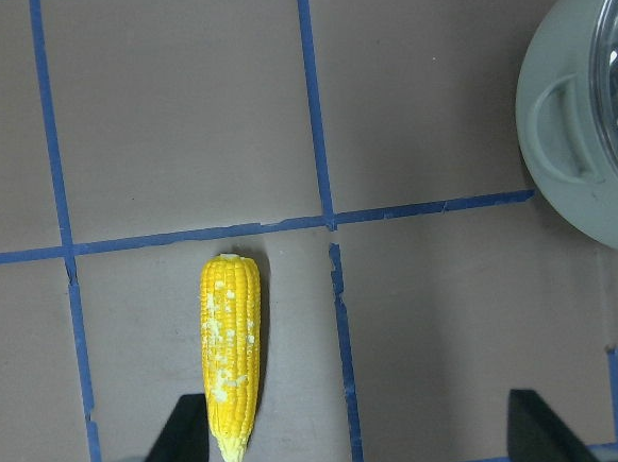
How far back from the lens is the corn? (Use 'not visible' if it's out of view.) 40.3 centimeters
